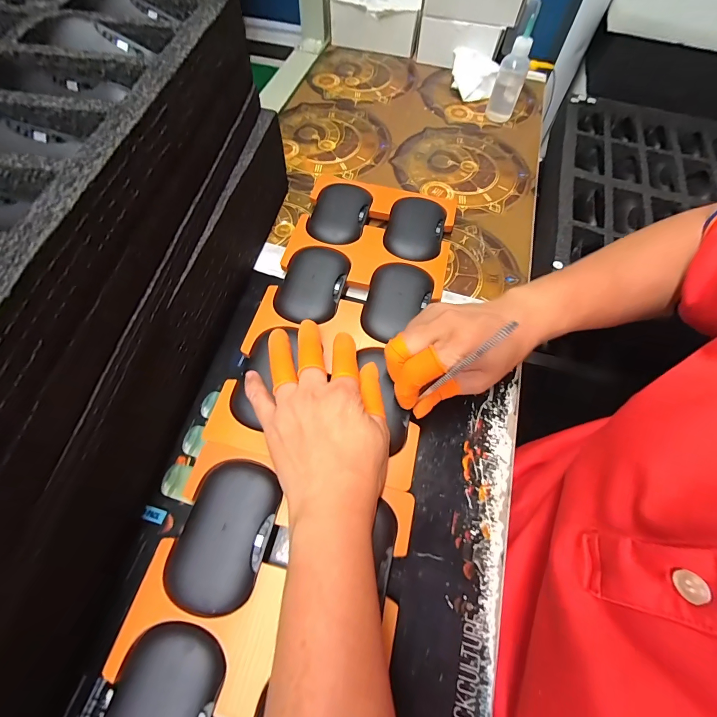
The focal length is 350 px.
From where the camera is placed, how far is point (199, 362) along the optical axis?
0.892 ft

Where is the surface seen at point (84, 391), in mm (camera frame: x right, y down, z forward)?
(-134, 16, 169)

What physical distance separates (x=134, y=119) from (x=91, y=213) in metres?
0.060

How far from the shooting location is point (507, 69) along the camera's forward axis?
1.478ft

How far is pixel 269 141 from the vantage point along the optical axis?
0.324 metres

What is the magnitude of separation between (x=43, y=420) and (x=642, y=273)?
0.399 meters

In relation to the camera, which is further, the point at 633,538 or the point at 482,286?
the point at 482,286

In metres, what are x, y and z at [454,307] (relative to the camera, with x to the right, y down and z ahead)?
(0.067, -0.036, 0.243)

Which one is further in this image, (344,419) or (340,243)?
(340,243)

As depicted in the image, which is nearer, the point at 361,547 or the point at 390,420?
the point at 361,547

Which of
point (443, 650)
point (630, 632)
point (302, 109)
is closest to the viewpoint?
point (630, 632)

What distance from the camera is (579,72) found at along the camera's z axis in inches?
23.42

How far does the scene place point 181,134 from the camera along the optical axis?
8.45 inches

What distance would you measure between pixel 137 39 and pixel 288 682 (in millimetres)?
388

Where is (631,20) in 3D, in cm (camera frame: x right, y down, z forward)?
(38.8, -48.2, 49.4)

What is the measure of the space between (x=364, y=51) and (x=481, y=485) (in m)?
0.651

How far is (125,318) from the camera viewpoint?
0.620ft

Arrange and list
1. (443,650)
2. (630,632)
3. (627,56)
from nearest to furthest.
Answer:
(630,632), (443,650), (627,56)

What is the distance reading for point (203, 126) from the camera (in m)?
0.240

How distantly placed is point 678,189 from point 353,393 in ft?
1.863

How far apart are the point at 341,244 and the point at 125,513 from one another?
27.8 cm

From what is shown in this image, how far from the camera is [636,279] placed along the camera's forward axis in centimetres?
27.7

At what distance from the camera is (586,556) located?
18.1cm
